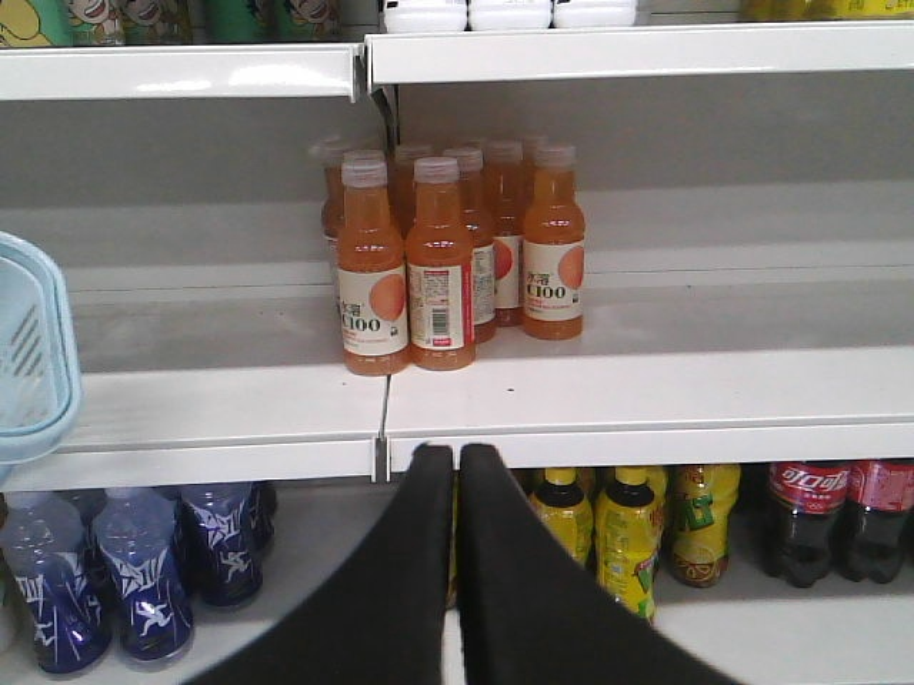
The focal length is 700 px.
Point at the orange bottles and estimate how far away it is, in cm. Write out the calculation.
Location: (416, 264)
Edge pixels: (435, 156), (444, 369)
Size in pixels = √((444 - 435)² + (369 - 156)²) = 213 px
Real size ≈ 19.9 cm
Depth = focal length · real size / size in pixels = 700 · 19.9 / 213 = 65.4 cm
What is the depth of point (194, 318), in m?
0.820
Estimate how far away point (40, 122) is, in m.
0.802
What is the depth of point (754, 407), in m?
0.598
